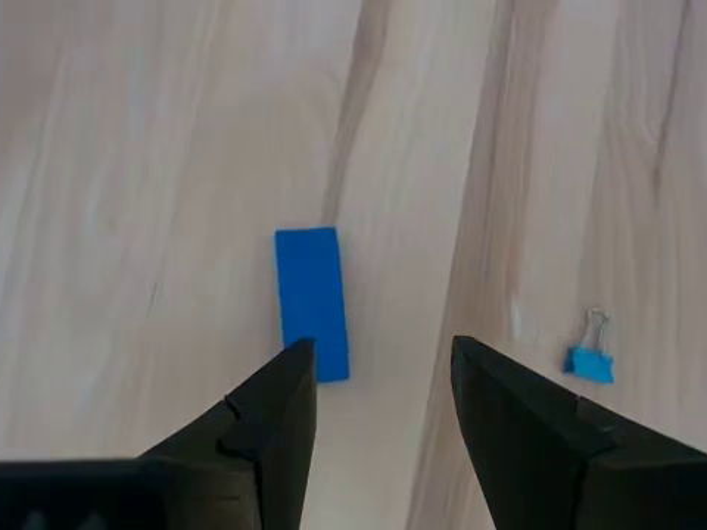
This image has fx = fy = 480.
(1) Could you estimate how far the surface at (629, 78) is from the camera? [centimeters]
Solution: 17.9 centimeters
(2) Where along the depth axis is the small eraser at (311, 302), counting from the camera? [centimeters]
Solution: 15.2 centimeters
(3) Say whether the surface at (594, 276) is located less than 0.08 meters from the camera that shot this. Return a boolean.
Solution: False
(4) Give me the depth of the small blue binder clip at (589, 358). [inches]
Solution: 6.6 inches
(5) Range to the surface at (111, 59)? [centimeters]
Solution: 15.4 centimeters
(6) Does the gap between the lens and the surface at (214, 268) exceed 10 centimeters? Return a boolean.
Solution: True
